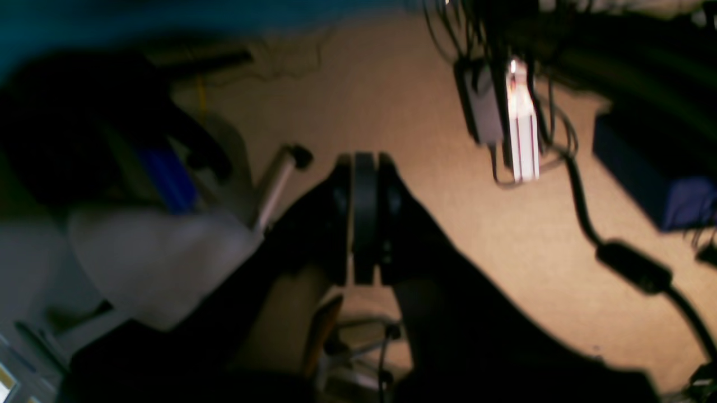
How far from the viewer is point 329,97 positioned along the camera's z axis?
30.1cm

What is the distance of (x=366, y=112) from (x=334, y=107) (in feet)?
0.106

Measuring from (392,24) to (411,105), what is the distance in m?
0.071

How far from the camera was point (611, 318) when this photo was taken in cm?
38.7

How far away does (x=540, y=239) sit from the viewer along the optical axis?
35.0 cm

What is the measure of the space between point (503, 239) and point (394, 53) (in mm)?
237

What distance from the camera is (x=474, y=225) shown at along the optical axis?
349 millimetres

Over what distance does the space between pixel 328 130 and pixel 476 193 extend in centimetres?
17.3

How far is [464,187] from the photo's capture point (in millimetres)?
329

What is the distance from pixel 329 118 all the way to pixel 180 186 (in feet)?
0.513

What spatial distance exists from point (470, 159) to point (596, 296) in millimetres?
250

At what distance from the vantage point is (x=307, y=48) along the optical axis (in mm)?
281

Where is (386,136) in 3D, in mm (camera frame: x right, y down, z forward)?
(23, -70, 310)

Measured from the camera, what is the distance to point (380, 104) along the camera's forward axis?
297mm

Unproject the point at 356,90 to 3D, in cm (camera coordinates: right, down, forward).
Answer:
(-0.8, -11.0, 29.4)

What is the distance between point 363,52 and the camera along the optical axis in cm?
27.7

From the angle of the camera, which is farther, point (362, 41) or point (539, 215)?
point (539, 215)

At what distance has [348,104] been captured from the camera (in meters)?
0.300

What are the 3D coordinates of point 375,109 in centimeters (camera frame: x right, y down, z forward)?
(1.0, -9.3, 30.0)
